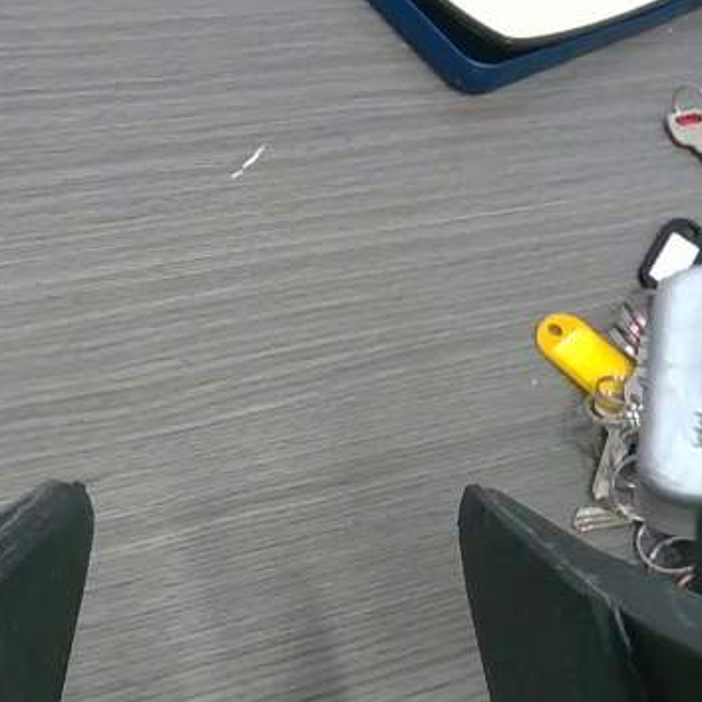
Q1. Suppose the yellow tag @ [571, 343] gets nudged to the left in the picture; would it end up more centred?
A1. Yes

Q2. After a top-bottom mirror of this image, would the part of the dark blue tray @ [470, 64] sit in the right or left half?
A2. Right

